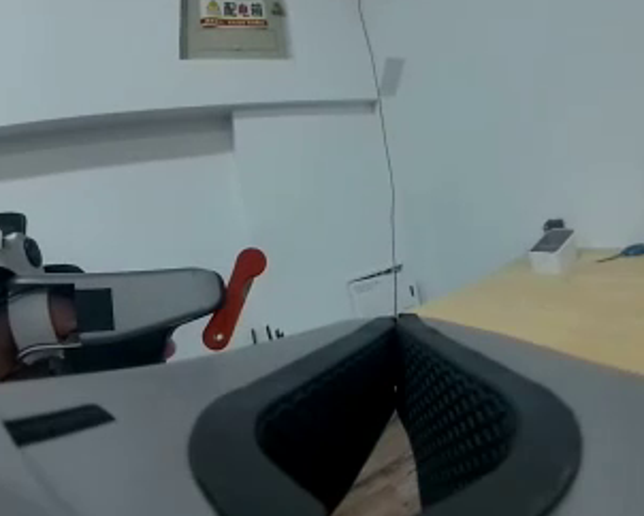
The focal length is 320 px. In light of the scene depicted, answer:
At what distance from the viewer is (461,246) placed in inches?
49.24

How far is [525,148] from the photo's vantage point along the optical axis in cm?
84.6

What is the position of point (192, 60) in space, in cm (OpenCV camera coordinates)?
(-53.1, -70.9, 107.9)

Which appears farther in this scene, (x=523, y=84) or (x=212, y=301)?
(x=523, y=84)

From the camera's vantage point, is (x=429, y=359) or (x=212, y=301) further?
(x=212, y=301)

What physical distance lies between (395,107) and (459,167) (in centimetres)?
47.7

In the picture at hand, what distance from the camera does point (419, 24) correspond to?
107.4 centimetres

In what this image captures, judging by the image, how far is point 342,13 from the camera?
123.1cm

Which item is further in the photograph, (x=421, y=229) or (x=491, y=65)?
(x=421, y=229)

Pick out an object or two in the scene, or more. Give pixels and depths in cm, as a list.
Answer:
- box (551, 244): 70.9 cm

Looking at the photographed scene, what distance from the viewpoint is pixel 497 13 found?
29.16 inches

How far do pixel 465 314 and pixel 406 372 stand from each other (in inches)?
23.49

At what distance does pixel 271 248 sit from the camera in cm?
130.1

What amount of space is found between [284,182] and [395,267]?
2.046 ft

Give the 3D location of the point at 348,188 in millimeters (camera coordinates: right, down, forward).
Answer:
(110, -294, 1375)

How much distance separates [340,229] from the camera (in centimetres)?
137.7

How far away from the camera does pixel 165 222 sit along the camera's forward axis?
1.251 meters

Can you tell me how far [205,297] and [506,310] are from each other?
59.7 cm
